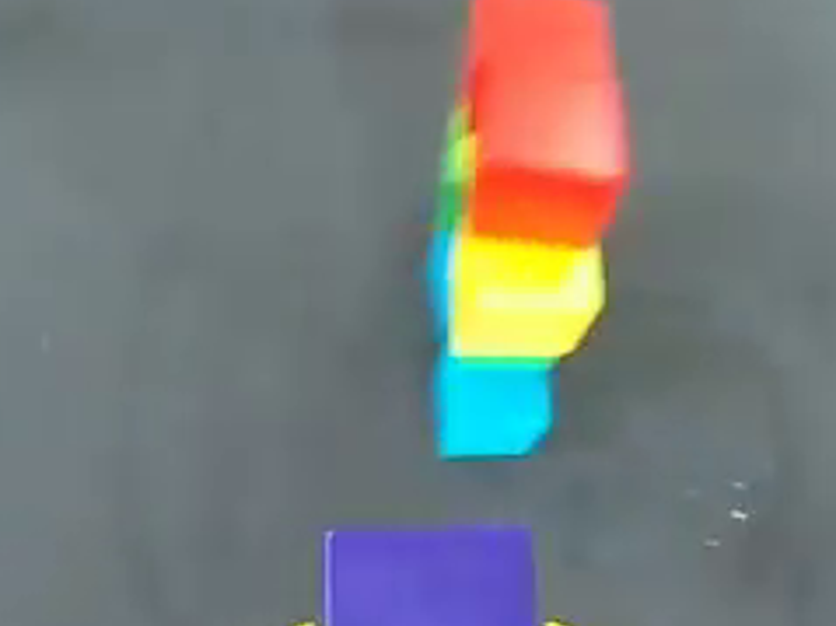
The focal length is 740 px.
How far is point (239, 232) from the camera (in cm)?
26.3
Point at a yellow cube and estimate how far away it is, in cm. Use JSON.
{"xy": [522, 302], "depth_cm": 16.8}
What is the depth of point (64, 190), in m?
0.263
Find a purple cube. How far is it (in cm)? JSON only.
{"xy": [428, 620], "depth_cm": 10.5}
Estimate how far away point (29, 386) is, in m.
0.231
